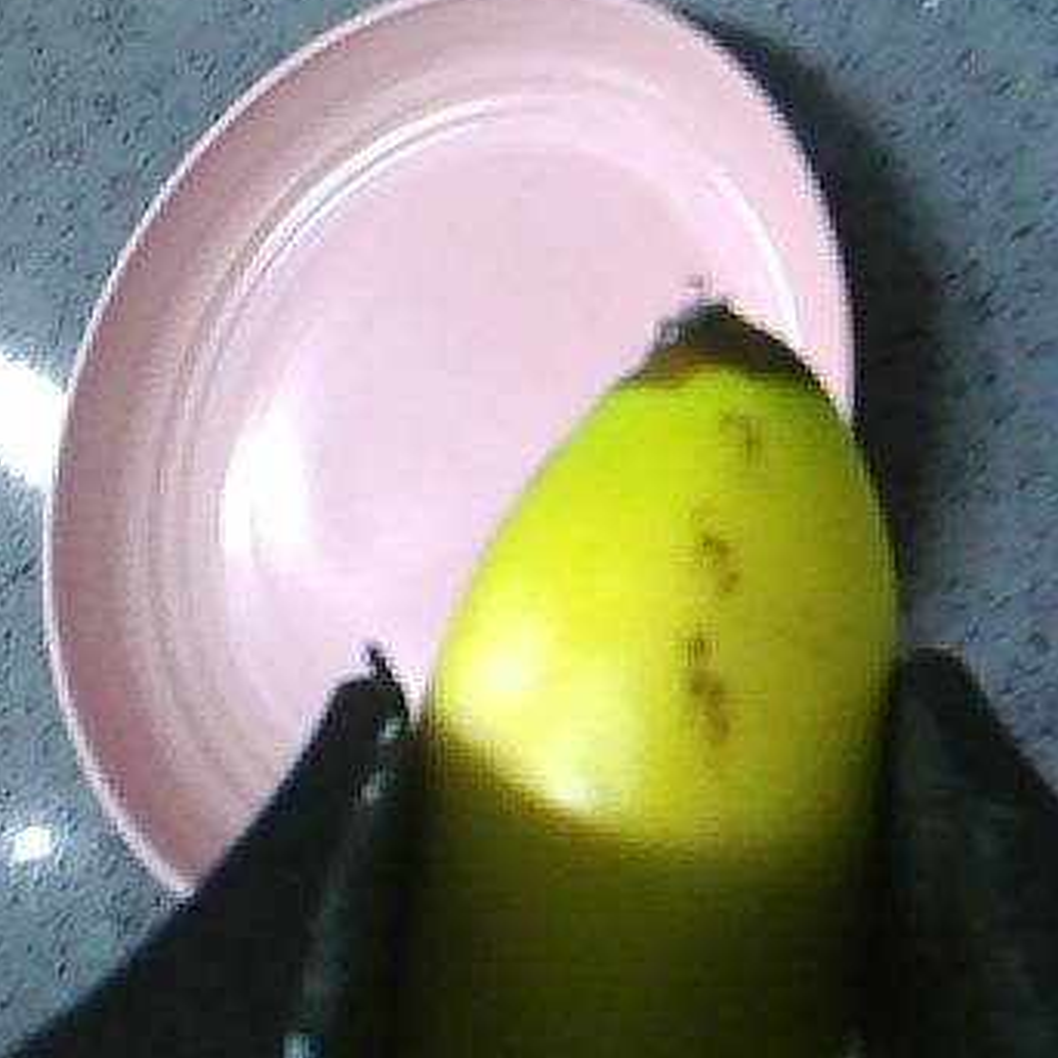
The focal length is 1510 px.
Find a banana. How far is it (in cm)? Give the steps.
Pixel: (649, 726)
Edges: (425, 709), (877, 739)
Size in the image = √((877 - 425)² + (739 - 709)²) = 453 px
Physical size ≈ 3.0 cm
Depth = focal length · physical size / size in the image = 1510 · 3.0 / 453 = 10.0 cm
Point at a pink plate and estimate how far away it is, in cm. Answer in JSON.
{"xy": [436, 232], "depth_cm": 34.5}
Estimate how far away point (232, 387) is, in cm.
36.2
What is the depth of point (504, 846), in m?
0.09
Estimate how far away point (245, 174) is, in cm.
36.1
